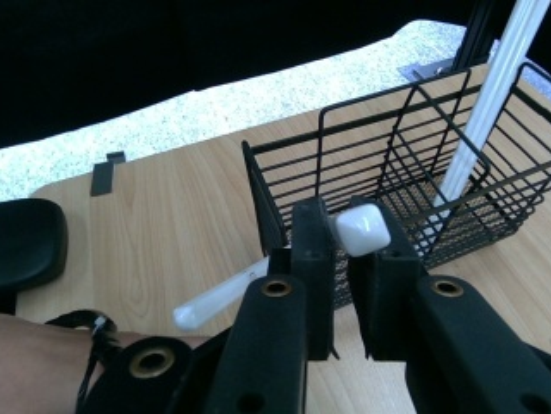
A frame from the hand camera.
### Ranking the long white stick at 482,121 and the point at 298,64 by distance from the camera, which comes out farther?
Looks like the point at 298,64.

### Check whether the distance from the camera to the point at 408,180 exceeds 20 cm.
Yes.

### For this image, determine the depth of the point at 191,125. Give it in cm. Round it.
Its depth is about 142 cm.

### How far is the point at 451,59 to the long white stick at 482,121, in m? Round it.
About 1.55 m apart.

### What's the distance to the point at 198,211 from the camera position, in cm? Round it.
That's 37 cm.

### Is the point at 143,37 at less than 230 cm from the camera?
Yes.

